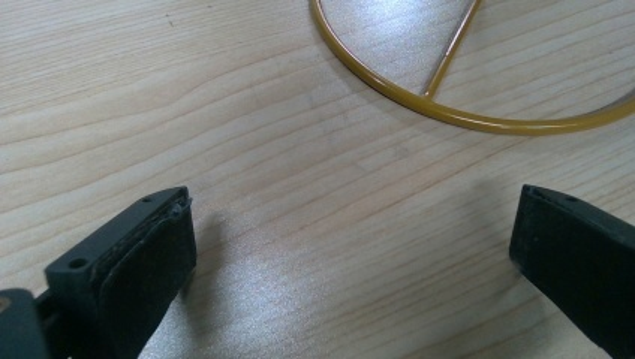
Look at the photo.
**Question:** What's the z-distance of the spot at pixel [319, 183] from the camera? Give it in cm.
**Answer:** 12.1 centimetres.

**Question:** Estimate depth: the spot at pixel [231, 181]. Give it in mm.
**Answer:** 123 millimetres.

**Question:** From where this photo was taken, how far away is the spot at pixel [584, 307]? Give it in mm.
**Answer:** 72 millimetres.

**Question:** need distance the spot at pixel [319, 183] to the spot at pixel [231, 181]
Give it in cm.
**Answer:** 3.3 centimetres.

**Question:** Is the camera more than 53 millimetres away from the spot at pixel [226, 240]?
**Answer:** Yes.

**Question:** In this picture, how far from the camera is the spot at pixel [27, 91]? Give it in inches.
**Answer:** 5.7 inches.

